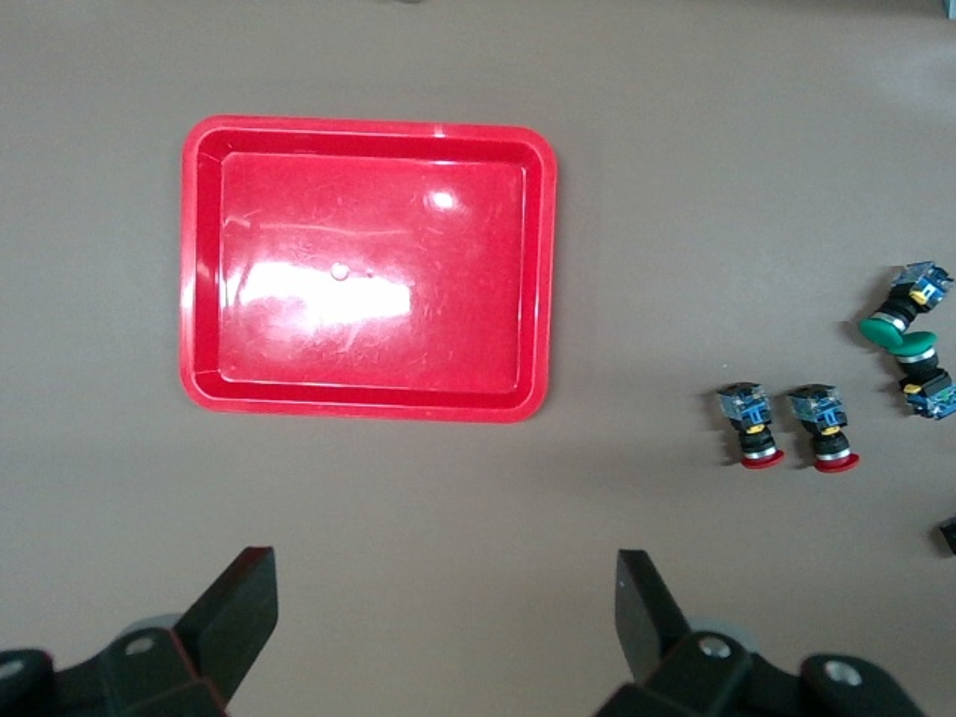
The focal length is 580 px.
Before grasping the red tray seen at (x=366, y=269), what lateral and vertical alignment move is needed, in inches? Answer in JSON. Use signs: + is right and down.

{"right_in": -3.9, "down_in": -4.6}

Gripper needs to go left or right to reach the red buttons? Answer in JSON.

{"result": "right"}

What's the along-axis gap between the gripper tips and the red buttons, in inches? Answer in JSON.

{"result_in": 14.2}

how far do I still have to push forward to be even with the red tray
(Unit: inches) Answer in JSON.

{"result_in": 15.4}

